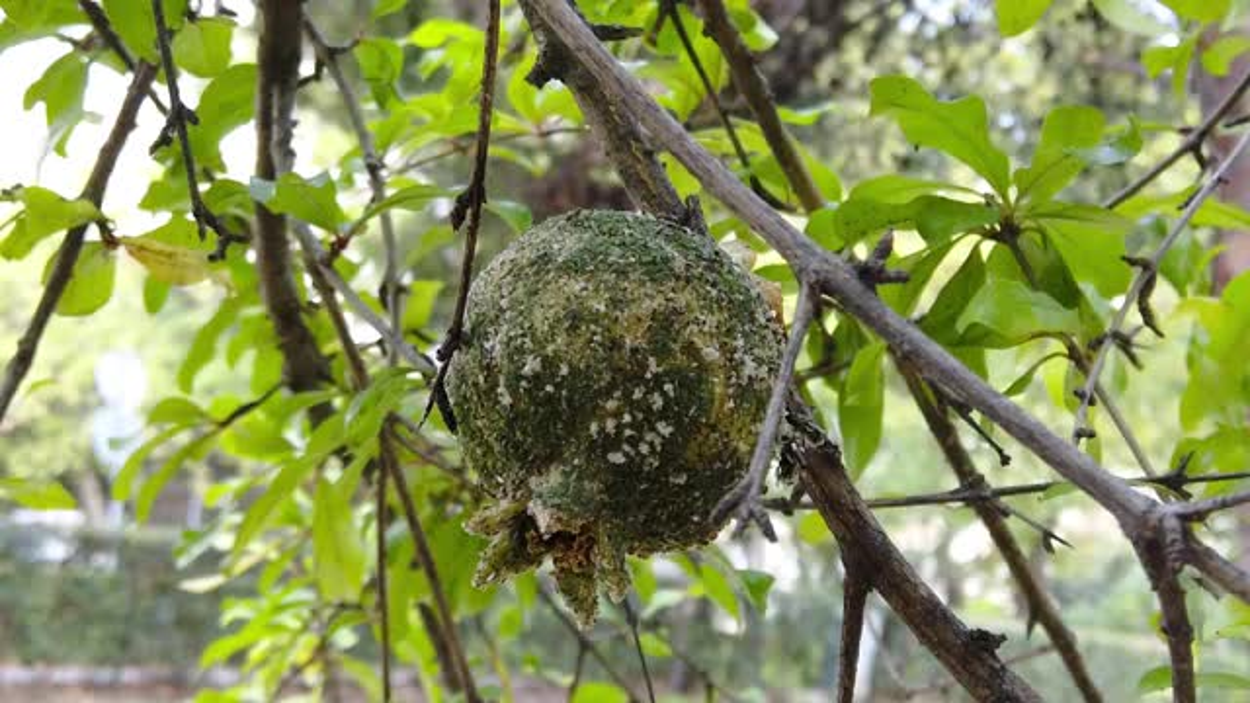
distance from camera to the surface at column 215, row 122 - 55.0 centimetres
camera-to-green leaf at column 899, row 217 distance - 45.8 centimetres
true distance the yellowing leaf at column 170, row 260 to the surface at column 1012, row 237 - 25.9 centimetres
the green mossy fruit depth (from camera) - 36.1 centimetres
